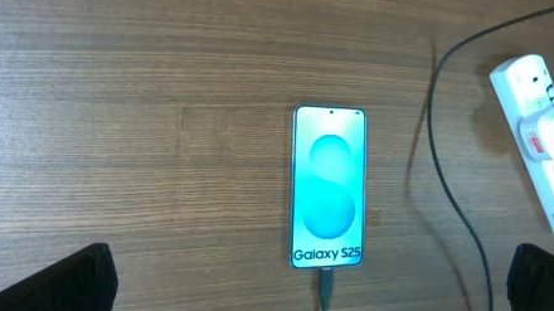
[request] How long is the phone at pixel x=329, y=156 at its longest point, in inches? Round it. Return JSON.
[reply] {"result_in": 6}
